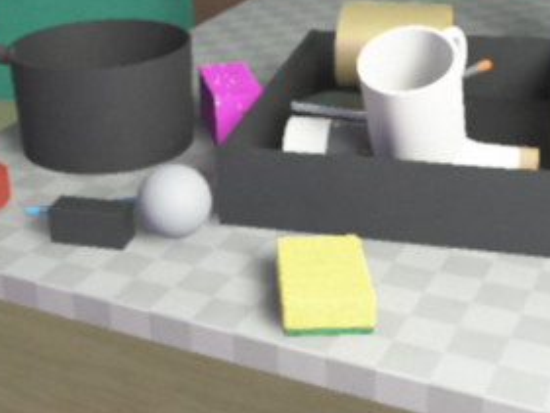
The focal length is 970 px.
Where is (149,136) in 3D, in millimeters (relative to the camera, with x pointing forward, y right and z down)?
(1002, -131, -73)

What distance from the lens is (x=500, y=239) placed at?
834 millimetres

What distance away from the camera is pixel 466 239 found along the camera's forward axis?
84.1 cm

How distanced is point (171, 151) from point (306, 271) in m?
0.328

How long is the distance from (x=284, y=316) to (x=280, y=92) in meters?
0.389

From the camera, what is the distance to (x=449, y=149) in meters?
0.872

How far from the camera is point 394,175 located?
0.831 m

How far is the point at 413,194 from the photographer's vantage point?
0.835 meters

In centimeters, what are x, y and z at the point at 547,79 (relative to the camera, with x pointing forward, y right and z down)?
(116.2, 31.3, -14.8)

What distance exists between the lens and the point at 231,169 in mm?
866

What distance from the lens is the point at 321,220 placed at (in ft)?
2.841

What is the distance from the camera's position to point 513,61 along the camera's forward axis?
116.2 cm

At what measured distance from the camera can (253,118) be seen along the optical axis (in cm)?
94.6

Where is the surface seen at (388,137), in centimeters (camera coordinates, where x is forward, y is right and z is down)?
(85.9, 9.7, -6.0)

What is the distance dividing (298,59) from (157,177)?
0.342 m
